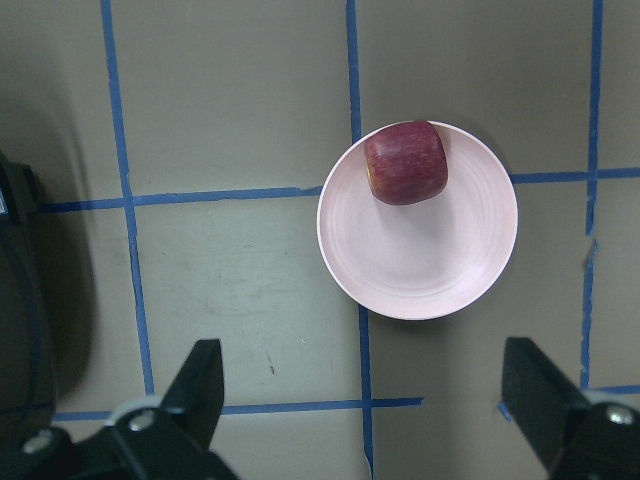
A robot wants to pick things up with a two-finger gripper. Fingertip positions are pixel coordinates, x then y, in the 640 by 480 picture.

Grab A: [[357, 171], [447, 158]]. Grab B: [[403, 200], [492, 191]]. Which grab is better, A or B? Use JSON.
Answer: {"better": "A", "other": "finger_hits_object"}

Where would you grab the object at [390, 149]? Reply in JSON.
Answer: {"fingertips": [[355, 176], [450, 154]]}

